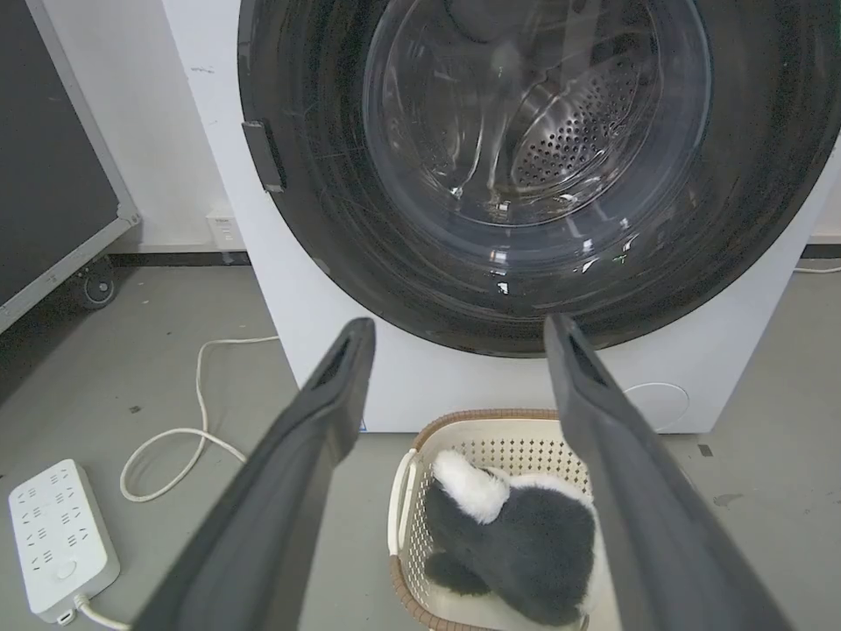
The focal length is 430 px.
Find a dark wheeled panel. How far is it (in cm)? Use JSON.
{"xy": [2, 175], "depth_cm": 73.9}
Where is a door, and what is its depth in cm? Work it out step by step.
Location: (307, 133)
Edges: (260, 179), (816, 179)
Span in pixels = 816 − 260 = 556 px
True span ≈ 47.6 cm
Depth = focal length × true span ÷ span in pixels = 430 × 47.6 ÷ 556 = 36.8 cm
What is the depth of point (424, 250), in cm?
44.9
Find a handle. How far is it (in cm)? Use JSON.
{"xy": [265, 155], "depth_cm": 36.0}
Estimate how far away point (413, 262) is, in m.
0.444
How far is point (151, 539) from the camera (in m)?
0.569
